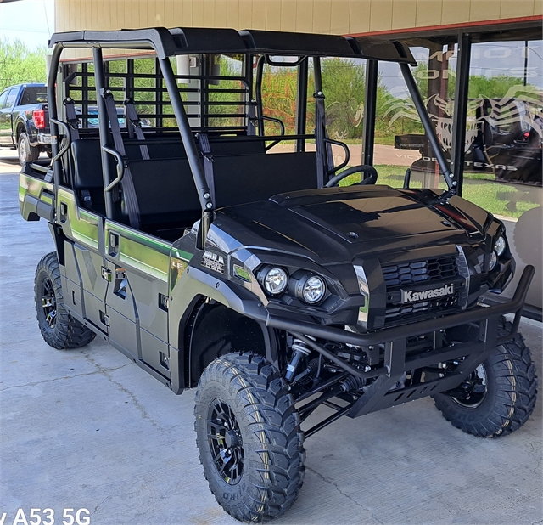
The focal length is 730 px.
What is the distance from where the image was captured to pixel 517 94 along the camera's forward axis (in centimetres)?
559

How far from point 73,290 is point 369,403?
7.03 ft

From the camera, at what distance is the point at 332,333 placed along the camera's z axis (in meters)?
2.56

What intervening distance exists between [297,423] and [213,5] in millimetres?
7191

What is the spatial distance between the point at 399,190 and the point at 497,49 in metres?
2.74

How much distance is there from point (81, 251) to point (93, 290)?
24 cm

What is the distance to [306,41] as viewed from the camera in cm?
326

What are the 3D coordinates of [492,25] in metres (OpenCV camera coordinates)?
(1.63, -1.75, 5.42)

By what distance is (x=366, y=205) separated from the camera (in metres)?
3.18

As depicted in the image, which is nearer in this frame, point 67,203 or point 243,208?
point 243,208

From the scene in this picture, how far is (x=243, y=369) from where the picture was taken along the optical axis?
111 inches

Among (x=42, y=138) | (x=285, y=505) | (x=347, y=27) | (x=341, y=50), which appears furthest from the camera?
(x=347, y=27)

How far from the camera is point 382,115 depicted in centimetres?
695

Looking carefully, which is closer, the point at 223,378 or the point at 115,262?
the point at 223,378

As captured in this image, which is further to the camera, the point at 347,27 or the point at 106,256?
the point at 347,27

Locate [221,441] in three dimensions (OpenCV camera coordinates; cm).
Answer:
(-21, 73, 301)

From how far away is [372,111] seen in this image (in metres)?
7.02

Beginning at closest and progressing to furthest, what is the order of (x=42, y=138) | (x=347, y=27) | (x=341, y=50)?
(x=341, y=50), (x=42, y=138), (x=347, y=27)

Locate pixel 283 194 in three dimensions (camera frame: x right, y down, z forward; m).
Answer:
(0.05, -0.30, 3.21)

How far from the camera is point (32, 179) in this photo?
4.65 metres

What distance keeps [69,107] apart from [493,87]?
328cm

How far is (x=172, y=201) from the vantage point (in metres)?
3.77

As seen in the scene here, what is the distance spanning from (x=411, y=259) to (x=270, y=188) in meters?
1.30
